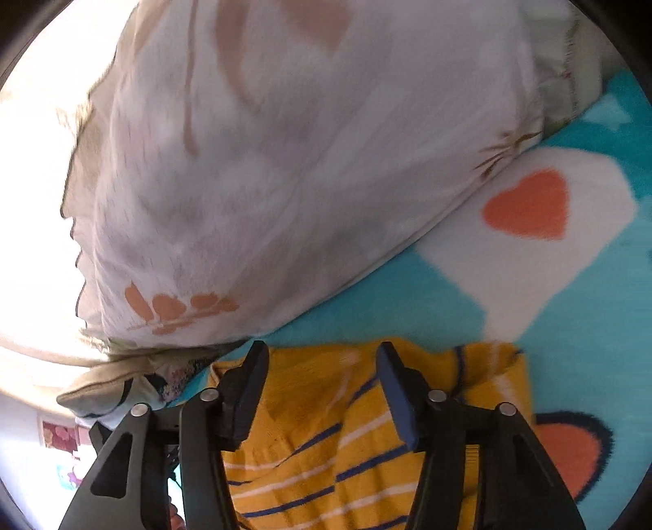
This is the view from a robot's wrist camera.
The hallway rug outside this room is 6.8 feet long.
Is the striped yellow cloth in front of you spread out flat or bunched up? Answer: The striped yellow cloth is bunched up between your gripper's fingers.
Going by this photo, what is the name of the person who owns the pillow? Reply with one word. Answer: Unknown
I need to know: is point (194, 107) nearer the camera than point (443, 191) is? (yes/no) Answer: yes
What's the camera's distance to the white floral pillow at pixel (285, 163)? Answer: Approximately 3.5 in.
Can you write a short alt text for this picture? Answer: A robot gripper reaches for a yellow striped cloth beside a pale pillow on a colourful sheet.
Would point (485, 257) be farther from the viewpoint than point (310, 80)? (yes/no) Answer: yes
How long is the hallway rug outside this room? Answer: 6.8 feet
